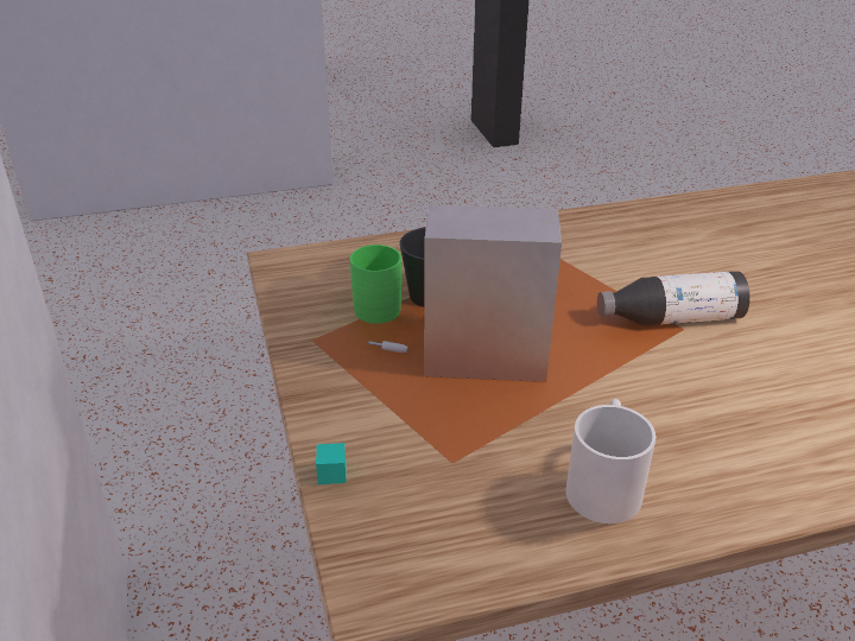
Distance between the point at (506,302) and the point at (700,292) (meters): 0.267
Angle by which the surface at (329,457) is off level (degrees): 2
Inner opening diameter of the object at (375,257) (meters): 0.057
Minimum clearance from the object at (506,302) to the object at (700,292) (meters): 0.078
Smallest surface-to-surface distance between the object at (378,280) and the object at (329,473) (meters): 0.237
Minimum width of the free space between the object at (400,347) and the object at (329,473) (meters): 0.183
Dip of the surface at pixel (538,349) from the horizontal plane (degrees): 90
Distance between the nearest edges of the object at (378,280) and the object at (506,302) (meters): 0.057
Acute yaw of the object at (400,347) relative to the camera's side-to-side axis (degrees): 16
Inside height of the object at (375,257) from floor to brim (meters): 0.071
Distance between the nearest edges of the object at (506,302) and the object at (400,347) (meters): 0.021
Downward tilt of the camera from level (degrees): 36
